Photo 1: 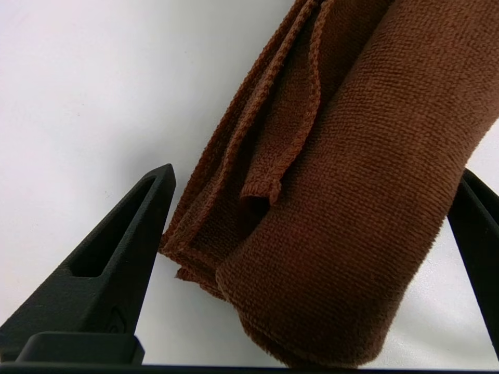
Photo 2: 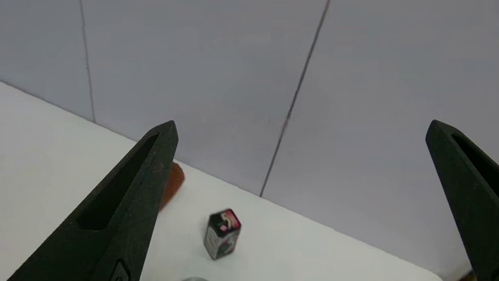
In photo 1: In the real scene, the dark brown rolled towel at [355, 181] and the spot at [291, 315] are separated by 37 mm, point to point.
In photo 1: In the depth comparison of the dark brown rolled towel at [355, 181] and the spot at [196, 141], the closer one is the dark brown rolled towel at [355, 181].
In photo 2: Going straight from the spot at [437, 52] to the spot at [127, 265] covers 446 mm.
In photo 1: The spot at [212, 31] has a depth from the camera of 147 mm.
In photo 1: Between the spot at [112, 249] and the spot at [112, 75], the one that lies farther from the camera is the spot at [112, 75].
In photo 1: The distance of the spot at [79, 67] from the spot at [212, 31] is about 59 mm.
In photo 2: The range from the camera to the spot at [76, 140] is 704 mm.
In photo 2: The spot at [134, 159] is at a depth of 96 mm.
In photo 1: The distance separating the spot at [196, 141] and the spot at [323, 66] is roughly 66 mm.
